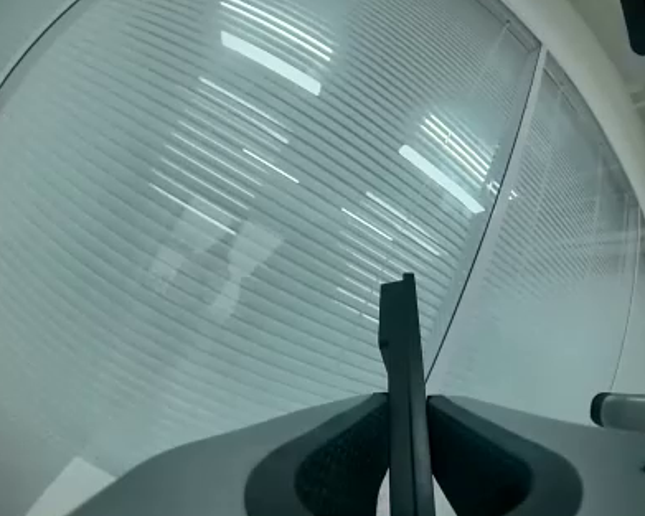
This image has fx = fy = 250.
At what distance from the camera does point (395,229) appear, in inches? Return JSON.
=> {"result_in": 17.2}
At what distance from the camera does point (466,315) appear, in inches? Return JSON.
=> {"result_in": 15.8}
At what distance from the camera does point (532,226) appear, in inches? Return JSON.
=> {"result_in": 19.4}
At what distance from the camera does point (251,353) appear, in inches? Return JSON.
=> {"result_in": 14.9}
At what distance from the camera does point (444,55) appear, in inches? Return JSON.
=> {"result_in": 19.2}
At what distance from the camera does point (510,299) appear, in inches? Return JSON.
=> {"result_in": 18.2}
